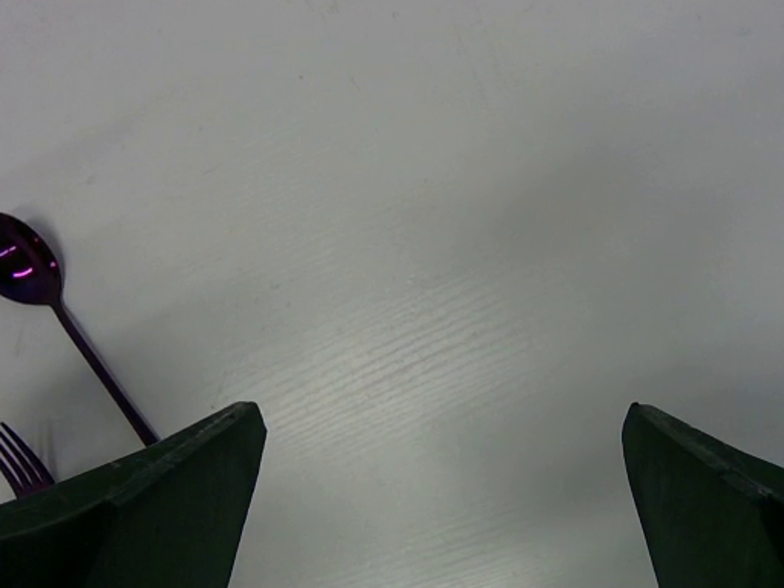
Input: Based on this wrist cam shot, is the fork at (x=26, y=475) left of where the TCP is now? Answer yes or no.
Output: Yes.
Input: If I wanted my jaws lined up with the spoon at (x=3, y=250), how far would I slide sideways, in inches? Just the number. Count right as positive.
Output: -8.7
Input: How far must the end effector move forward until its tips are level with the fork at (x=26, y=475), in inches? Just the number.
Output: 2.5
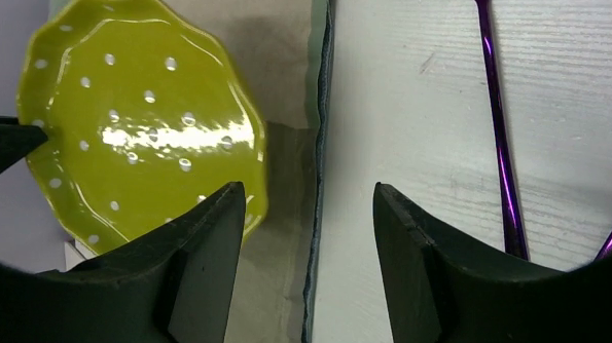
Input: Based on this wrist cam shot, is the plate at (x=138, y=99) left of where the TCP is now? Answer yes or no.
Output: Yes.
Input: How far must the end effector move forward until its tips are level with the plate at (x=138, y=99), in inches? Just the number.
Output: 4.1
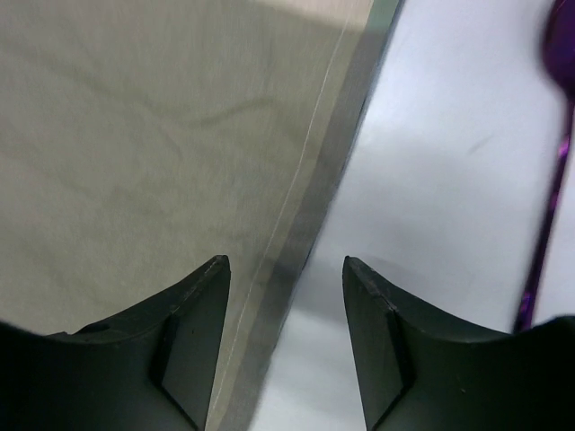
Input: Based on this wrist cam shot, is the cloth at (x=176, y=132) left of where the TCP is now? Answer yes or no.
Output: Yes.
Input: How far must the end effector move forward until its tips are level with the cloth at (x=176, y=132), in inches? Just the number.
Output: 2.9
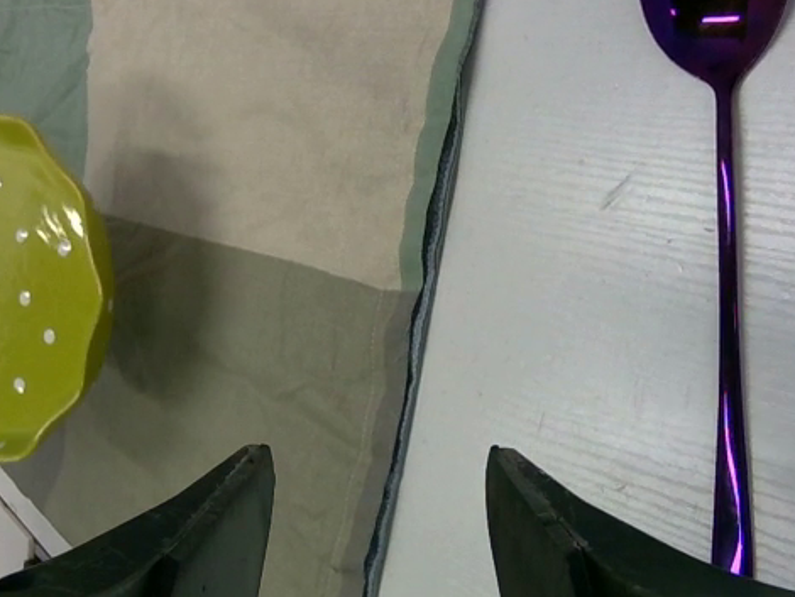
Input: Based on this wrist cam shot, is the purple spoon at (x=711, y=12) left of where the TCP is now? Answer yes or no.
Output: No.
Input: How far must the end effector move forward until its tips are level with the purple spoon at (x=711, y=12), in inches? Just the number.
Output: 4.2
